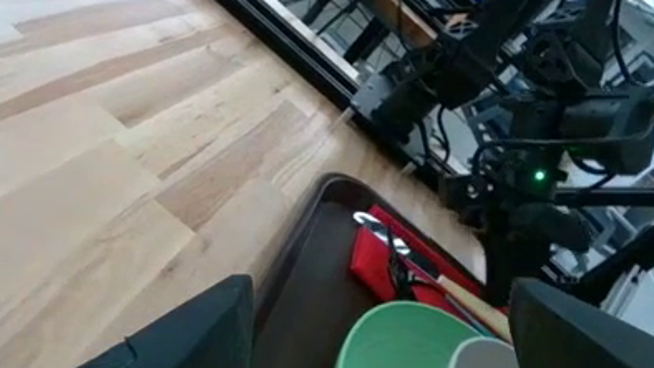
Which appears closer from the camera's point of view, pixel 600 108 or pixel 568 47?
pixel 600 108

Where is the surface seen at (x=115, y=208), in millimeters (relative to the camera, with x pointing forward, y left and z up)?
(346, 135, -16)

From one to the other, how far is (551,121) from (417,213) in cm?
19.3

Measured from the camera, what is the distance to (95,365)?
0.225 ft

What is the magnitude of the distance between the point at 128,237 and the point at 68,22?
0.23 m

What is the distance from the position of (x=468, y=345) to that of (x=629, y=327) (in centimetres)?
28.5

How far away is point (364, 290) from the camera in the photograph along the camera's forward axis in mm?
453

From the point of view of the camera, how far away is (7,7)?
0.42 m

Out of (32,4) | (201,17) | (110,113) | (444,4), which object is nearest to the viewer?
(110,113)

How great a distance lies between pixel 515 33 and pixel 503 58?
0.105ft

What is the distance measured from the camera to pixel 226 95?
542mm

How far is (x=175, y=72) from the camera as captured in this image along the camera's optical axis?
51.1cm

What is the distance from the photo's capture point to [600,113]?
0.46m

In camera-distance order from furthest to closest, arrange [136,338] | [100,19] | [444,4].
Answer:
[444,4]
[100,19]
[136,338]

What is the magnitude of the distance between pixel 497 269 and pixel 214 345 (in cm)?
48.6

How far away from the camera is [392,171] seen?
2.235ft

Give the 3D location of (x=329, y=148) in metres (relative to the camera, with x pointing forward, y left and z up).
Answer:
(0.613, -0.003, 0.040)

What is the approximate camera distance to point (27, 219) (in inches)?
11.76

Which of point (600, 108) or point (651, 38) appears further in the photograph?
point (651, 38)

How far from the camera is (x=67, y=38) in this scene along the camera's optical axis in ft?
1.44

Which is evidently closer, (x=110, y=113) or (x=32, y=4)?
(x=110, y=113)

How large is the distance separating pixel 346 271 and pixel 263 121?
0.610 feet

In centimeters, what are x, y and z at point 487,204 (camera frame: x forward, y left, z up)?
(53.1, -16.0, -2.1)
